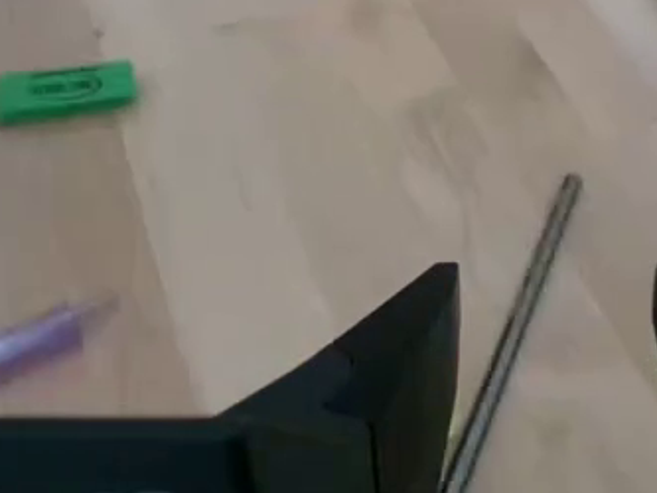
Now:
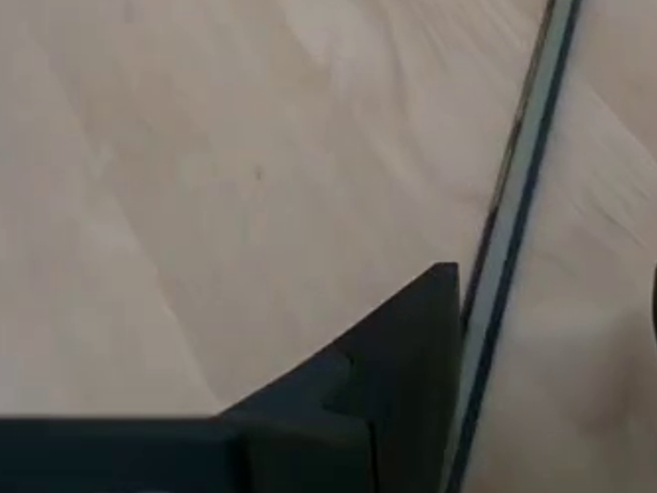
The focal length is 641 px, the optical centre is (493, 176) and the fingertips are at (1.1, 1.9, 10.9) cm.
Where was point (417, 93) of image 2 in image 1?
[477, 246]
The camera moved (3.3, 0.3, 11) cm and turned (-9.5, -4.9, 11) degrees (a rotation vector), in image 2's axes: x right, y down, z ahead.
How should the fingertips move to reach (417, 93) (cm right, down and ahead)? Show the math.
Same point in image 1: (477, 246)
Lens distortion: small
With the camera's turn undone = (477, 246) rotated by (9.5, 4.9, -11) degrees = (535, 137)
Parallax in x = 535 - 417 = 118 px
Pixels from centre = 535 - 493 = 42 px
Depth = (focal length * move right - pixels from centre * move ahead) / parallax = (641 * 3.3 - 42 * 11) / 118 = (2115.3 - 462) / 118 = 1653.3 / 118 = 14.0 cm
Right of the camera = (x - centre x) * depth / focal length = (417 - 493) * 14.0 / 641 = -1.7 cm
Down from the camera = (y - centre y) * depth / focal length = (93 - 176) * 14.0 / 641 = -1.8 cm
From the fingertips = (right, down, depth) - fingertips = (-1.7, -1.8, 14.0) - (1.1, 1.9, 10.9) = (-2.8, -3.7, 3.1) cm
Between the fingers? no
